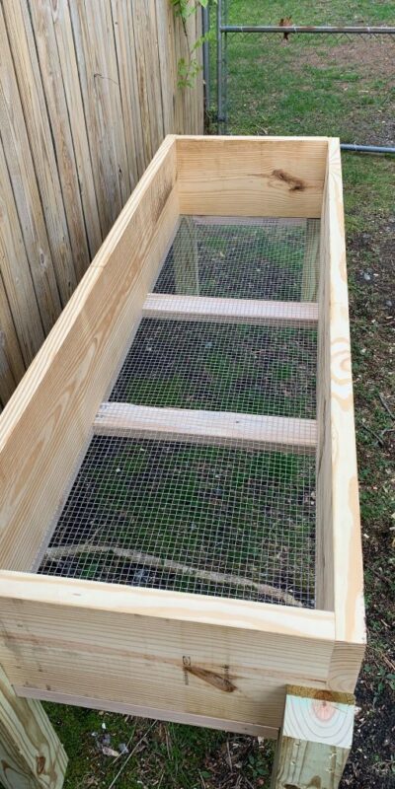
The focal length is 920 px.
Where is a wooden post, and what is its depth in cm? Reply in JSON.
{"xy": [311, 261], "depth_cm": 341.8}
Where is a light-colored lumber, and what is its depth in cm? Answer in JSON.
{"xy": [336, 444], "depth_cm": 218.7}
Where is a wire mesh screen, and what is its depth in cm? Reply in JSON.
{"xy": [206, 469], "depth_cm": 285.4}
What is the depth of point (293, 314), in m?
3.073
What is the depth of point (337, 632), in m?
1.842
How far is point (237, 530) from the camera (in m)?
2.665
